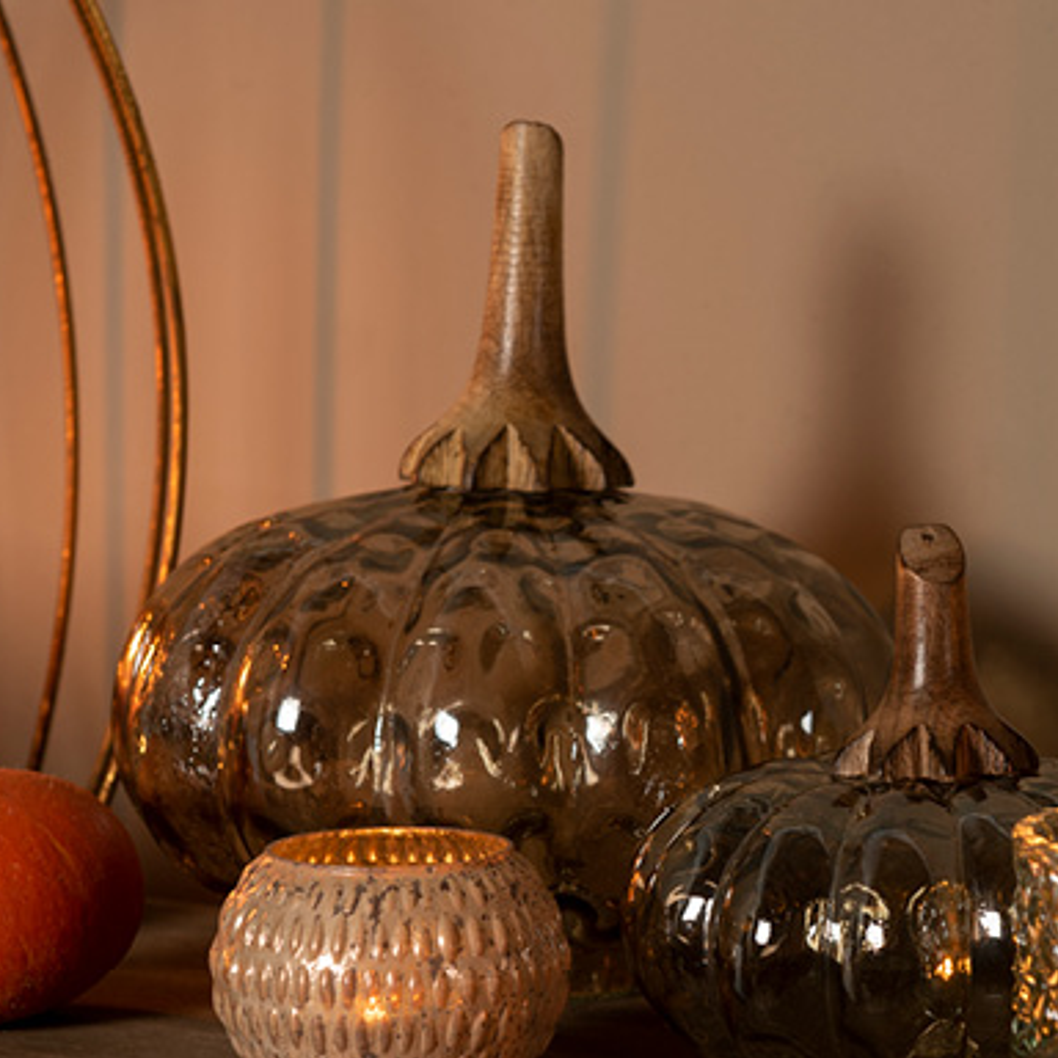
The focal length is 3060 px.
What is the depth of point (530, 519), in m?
0.882
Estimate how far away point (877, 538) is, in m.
0.975
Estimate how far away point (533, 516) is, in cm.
88.4
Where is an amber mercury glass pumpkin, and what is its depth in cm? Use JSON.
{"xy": [486, 637], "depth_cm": 84.0}
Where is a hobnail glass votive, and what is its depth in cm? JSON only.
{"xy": [389, 973], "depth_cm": 74.9}
